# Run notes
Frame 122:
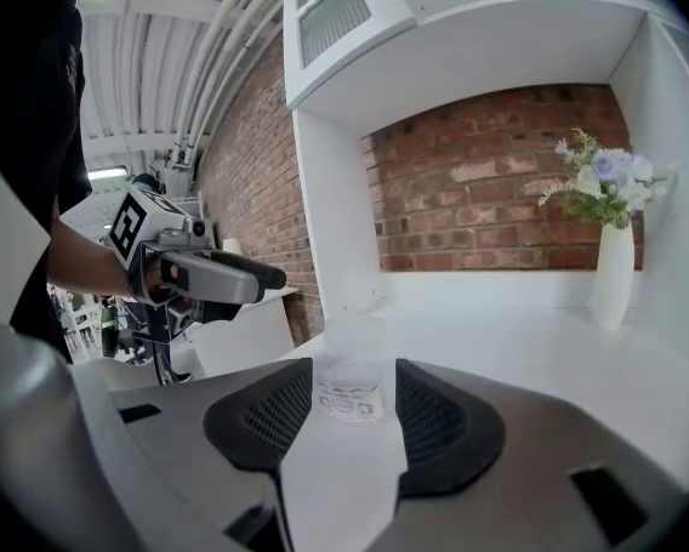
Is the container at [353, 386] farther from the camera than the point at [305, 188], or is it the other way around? Of the container at [353, 386] and the point at [305, 188], the camera is farther from the point at [305, 188].
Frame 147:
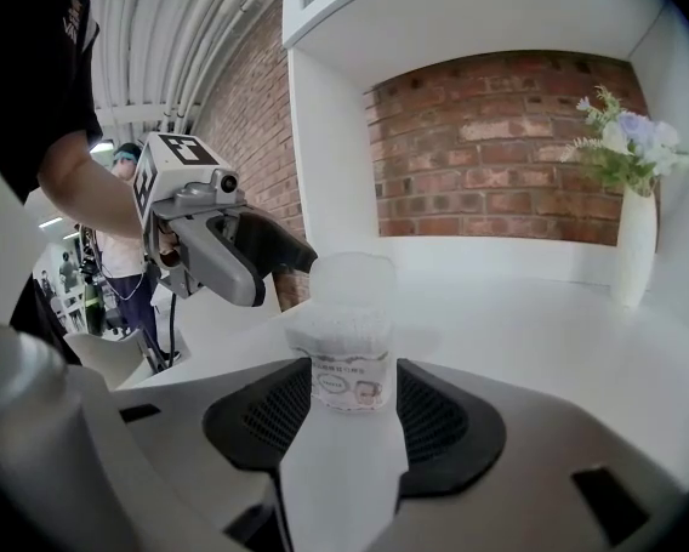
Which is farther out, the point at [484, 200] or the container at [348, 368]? Of the point at [484, 200] and the container at [348, 368], the camera is farther from the point at [484, 200].
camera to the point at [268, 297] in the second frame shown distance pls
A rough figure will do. The distance from the camera to the point at [268, 297] in the second frame shown comes out to 86 cm.
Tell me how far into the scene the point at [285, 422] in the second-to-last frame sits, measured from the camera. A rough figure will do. The distance from the camera to the point at [285, 422] in the second-to-last frame is 8 cm.
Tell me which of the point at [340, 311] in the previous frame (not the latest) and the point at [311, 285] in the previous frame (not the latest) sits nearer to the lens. In the depth comparison of the point at [340, 311] in the previous frame (not the latest) and the point at [311, 285] in the previous frame (not the latest), the closer one is the point at [340, 311] in the previous frame (not the latest).
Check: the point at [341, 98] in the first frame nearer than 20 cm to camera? Nope.
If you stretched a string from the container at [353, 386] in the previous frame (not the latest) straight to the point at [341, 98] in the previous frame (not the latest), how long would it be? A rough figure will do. A string stretched from the container at [353, 386] in the previous frame (not the latest) to the point at [341, 98] in the previous frame (not the latest) would measure 51 cm.
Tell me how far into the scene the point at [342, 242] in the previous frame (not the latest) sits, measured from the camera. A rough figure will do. The distance from the camera to the point at [342, 242] in the previous frame (not the latest) is 43 cm.
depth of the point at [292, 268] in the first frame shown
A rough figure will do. The distance from the camera to the point at [292, 268] in the first frame shown comes out to 100 cm.
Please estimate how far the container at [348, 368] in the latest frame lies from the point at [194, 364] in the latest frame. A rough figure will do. The vector from the container at [348, 368] in the latest frame to the point at [194, 364] in the latest frame has a length of 23 cm.
